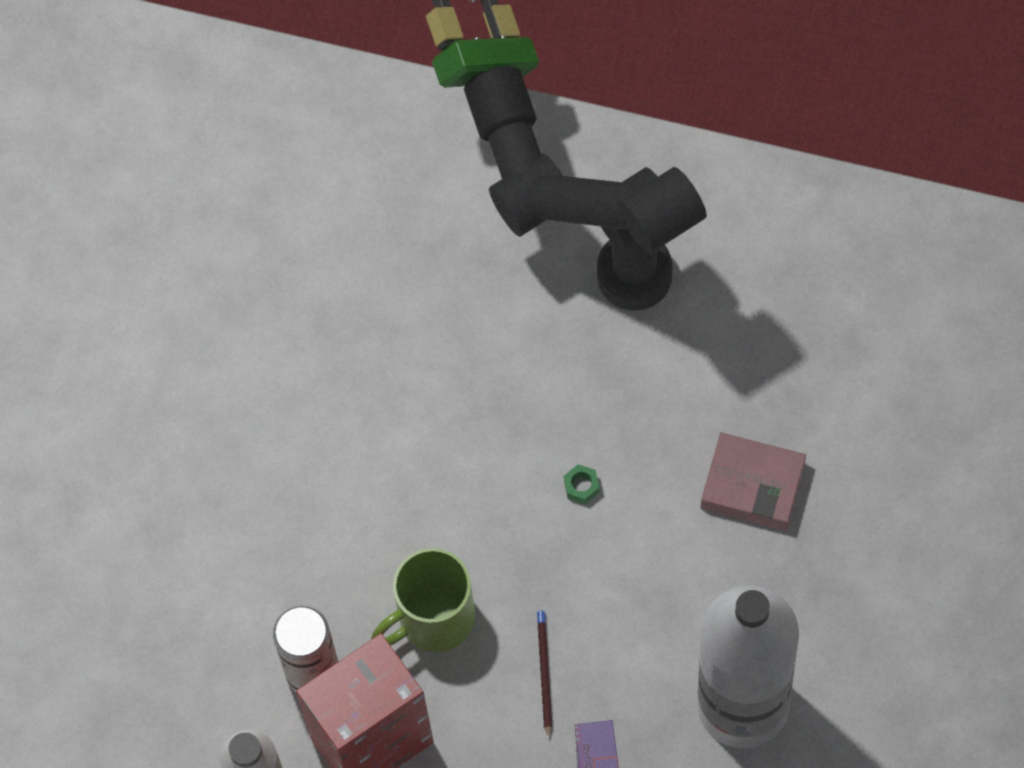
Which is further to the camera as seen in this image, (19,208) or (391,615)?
(19,208)

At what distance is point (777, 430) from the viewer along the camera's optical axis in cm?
352.1

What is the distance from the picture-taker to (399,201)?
3624 millimetres

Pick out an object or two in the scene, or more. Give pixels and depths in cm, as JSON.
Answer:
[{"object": "pen", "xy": [544, 672], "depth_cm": 343.1}, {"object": "box", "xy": [753, 481], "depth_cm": 347.4}]

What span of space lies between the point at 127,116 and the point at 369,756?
76.0 cm

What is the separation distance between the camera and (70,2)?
12.197 feet

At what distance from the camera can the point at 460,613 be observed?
3.373m

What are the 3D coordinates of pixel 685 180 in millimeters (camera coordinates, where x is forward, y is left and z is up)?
(3315, -161, 189)

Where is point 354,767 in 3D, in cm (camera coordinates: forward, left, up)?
(331.6, 14.6, -35.6)

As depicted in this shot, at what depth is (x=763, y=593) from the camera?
319.3 cm

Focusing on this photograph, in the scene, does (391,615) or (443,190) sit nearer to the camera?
(391,615)

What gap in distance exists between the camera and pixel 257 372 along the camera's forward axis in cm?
356.2

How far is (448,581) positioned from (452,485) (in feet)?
0.336

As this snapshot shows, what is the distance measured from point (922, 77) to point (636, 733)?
1.500m

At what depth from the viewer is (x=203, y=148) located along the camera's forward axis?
11.982ft

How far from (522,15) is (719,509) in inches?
54.43

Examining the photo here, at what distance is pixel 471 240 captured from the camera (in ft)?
11.829
